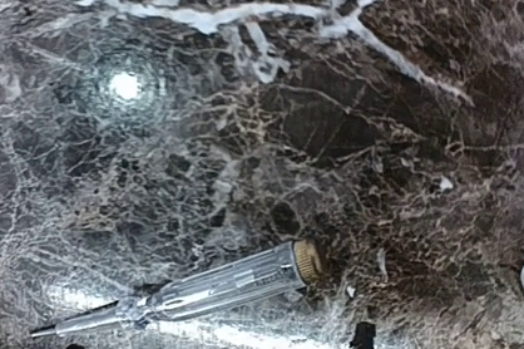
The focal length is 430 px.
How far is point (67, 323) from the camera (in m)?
0.16
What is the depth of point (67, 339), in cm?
16.1
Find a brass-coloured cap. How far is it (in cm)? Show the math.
Position in the image: (306, 254)
Edges: (303, 240), (313, 282)
Size in pixels = sqrt((313 - 303)^2 + (282 - 240)^2) = 43 px
Real size ≈ 1.3 cm
Distance = focal length * real size / size in pixels = 430 * 1.3 / 43 = 13.0 cm
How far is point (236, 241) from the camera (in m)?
0.14
